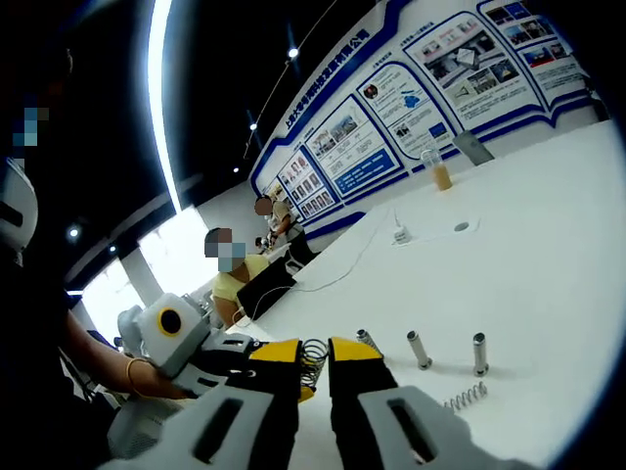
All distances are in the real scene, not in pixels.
Input: How far would I have to move to get from the spot at pixel (279,186) to the spot at pixel (379,73) in a straight line?
Output: 2.95 m.
Input: Looking at this photo, what's the depth of the spot at pixel (290,117)?
Output: 2.74 m.
Input: the depth at the spot at pixel (379,73)?
Output: 1.54 m.
Input: Compute the depth difference, the spot at pixel (279,186) minus the spot at pixel (476,335).
Output: 3.93 m.
Input: Work out which of the spot at pixel (299,210) and the spot at pixel (424,288) is closer to the camera.
Output: The spot at pixel (424,288).
Input: please estimate depth for the spot at pixel (366,168)
Output: 2.46 m.
Input: distance the spot at pixel (366,168) and the spot at pixel (476,335)
Output: 2.61 m.
